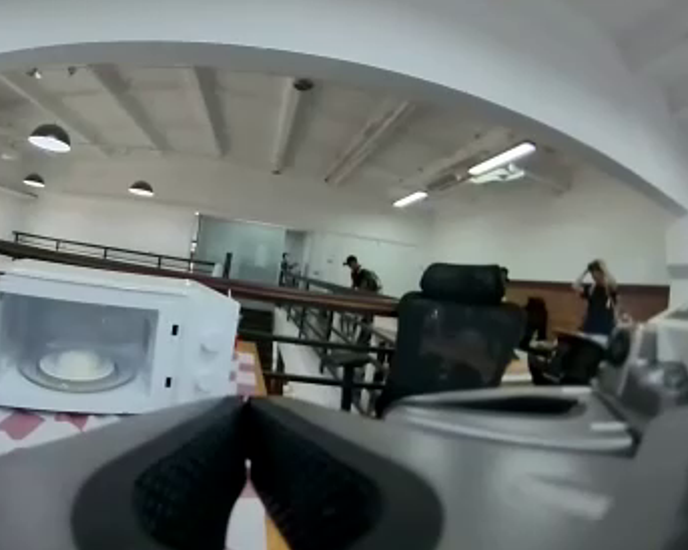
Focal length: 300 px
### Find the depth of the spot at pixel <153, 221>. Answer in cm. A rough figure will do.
411 cm

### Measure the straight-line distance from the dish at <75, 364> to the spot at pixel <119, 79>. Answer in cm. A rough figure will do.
437 cm

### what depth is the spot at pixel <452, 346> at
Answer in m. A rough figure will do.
1.34 m

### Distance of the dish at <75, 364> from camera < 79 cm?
yes

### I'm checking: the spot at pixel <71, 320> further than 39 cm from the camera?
yes

